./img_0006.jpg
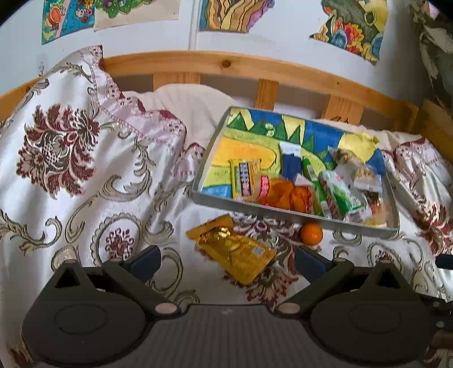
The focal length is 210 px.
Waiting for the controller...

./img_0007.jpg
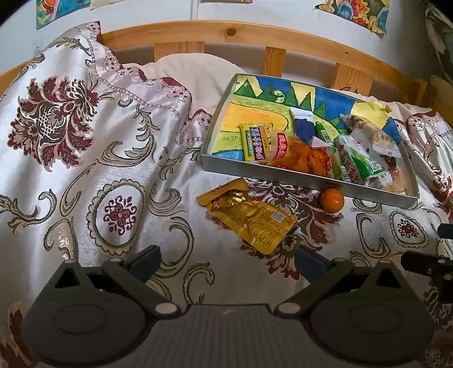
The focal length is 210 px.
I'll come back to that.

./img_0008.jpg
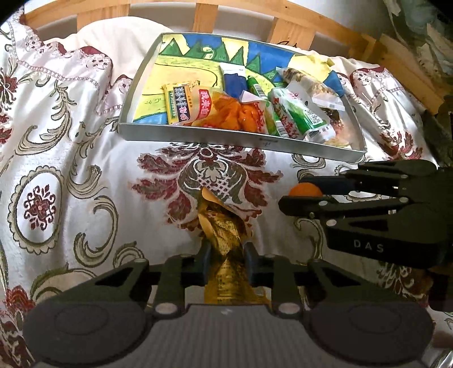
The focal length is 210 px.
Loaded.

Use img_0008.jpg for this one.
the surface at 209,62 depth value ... 32.7 cm
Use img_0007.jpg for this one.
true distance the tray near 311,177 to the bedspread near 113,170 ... 24.1 cm
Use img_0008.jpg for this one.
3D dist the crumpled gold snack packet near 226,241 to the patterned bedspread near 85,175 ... 17.7 cm
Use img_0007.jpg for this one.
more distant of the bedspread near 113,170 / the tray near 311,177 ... the tray
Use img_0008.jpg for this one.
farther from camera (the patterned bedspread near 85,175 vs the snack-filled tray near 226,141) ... the snack-filled tray
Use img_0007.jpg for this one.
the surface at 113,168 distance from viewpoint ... 20.9 cm
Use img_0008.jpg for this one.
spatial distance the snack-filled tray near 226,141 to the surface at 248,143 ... 2.8 cm
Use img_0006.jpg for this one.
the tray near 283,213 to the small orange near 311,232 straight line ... 5.1 cm
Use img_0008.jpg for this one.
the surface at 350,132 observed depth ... 30.5 cm
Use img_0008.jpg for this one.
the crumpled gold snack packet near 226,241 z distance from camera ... 14.8 cm
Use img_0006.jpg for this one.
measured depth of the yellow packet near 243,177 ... 34.7 cm
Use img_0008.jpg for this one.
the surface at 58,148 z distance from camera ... 16.4 cm
